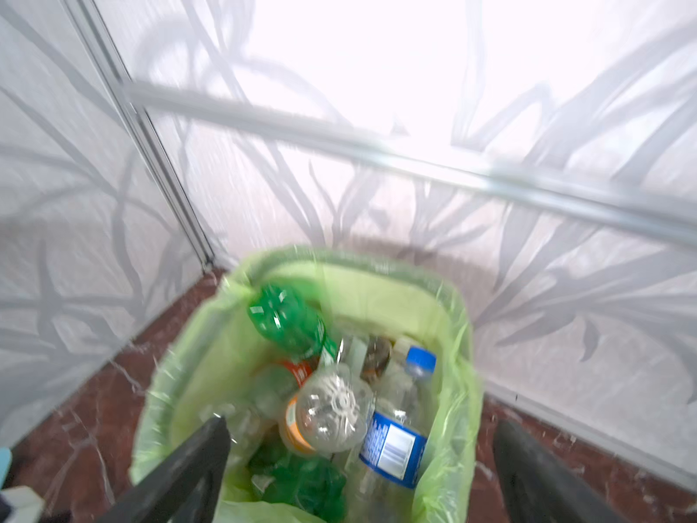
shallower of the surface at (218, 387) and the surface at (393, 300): the surface at (218, 387)
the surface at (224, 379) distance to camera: 0.316 m
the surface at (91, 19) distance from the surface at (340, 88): 0.437 m
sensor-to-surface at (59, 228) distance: 0.543 m
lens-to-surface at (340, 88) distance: 0.363 m
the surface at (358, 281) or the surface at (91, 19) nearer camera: the surface at (358, 281)
